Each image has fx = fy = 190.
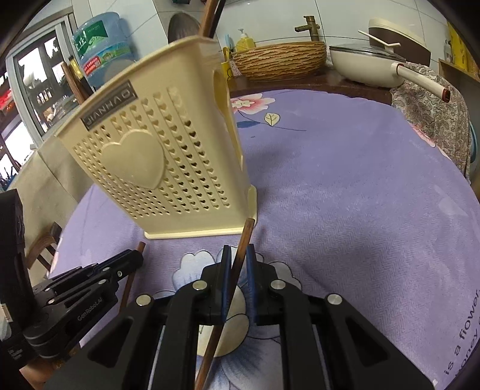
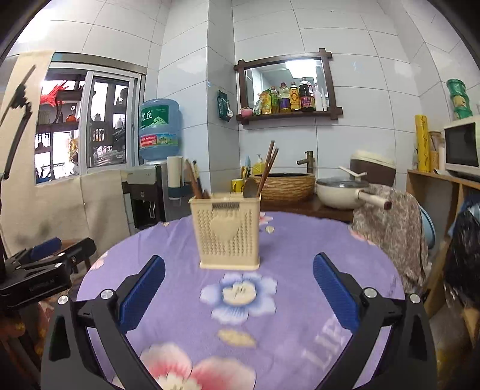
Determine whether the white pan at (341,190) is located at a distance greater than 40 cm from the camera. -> Yes
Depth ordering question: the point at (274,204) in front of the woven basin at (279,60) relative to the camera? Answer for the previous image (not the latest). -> Yes
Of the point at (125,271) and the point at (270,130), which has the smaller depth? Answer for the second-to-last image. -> The point at (125,271)
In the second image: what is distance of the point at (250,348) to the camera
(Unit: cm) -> Around 17.8 cm
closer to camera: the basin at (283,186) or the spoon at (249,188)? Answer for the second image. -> The spoon
